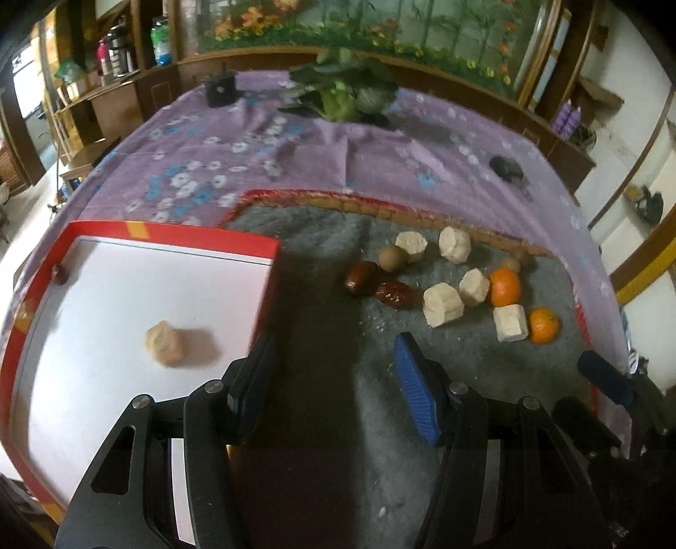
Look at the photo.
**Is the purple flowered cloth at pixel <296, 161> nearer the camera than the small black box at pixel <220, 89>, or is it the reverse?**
the purple flowered cloth

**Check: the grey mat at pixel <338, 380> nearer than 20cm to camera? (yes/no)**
yes

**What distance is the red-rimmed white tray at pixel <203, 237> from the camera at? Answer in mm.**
174mm

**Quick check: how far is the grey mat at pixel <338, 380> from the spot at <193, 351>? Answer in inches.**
4in

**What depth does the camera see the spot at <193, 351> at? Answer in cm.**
14cm

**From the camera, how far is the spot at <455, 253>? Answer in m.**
0.20m

